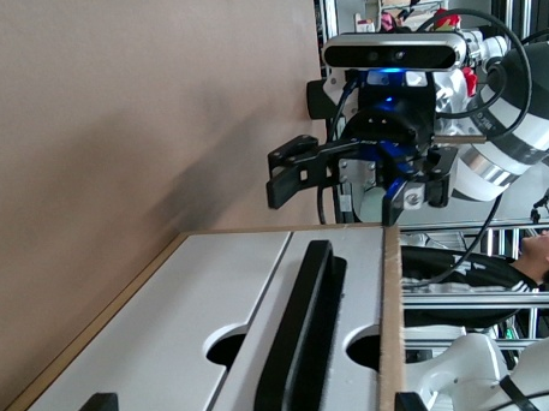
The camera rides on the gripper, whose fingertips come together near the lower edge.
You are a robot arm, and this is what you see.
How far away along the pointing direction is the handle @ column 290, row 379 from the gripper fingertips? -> 4.4 centimeters.
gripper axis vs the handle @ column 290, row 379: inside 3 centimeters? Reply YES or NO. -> YES.
